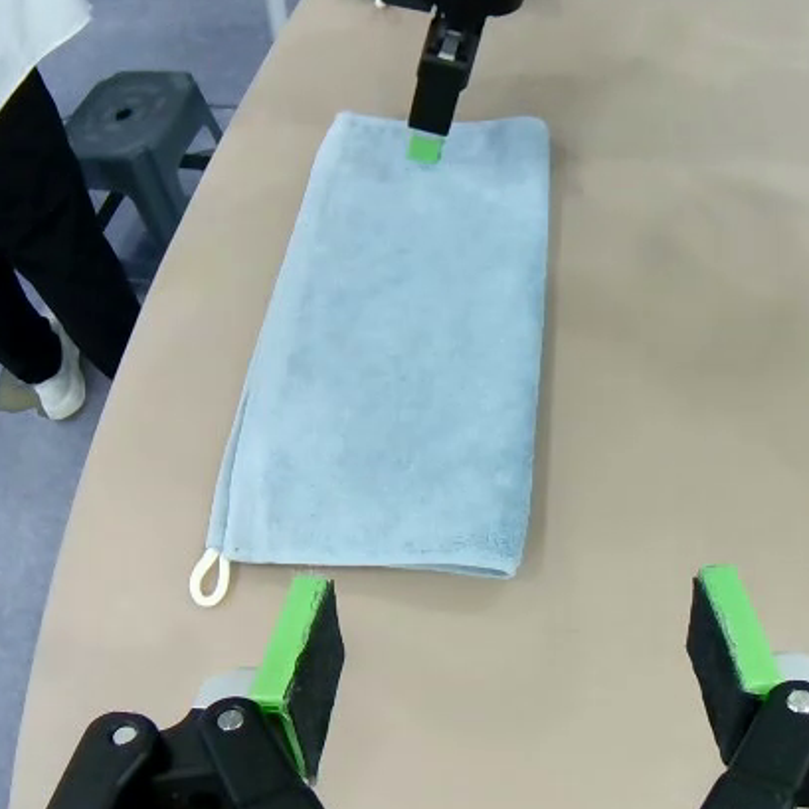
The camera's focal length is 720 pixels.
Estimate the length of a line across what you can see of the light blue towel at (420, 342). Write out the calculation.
Physical size ≈ 17.6 cm
Endpoints: (262, 331), (540, 351)
Size in the image = √((540 − 262)² + (351 − 331)²) = 279 px
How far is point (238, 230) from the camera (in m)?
0.474
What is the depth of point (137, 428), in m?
0.401
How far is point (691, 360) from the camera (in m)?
0.447
